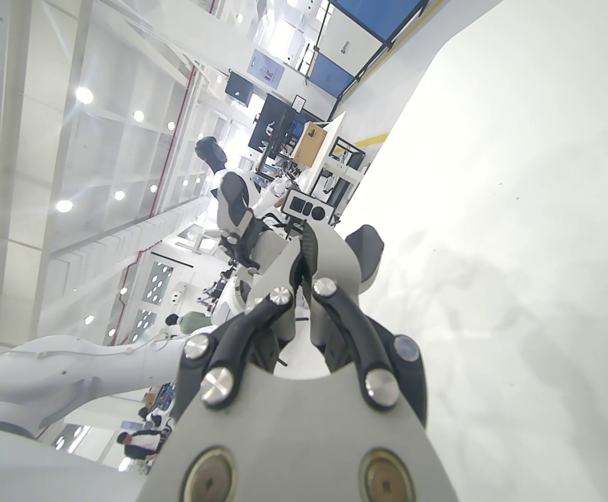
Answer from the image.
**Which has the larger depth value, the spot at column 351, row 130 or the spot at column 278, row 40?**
The spot at column 278, row 40.

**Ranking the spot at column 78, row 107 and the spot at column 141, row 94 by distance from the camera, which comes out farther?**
The spot at column 141, row 94.

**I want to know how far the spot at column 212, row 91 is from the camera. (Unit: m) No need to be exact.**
Around 4.6 m.

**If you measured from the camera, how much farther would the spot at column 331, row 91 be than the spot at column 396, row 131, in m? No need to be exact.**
Around 4.5 m.

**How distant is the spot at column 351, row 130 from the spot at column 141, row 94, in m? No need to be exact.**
Around 3.6 m.

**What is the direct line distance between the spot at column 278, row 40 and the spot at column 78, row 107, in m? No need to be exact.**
Around 4.1 m.

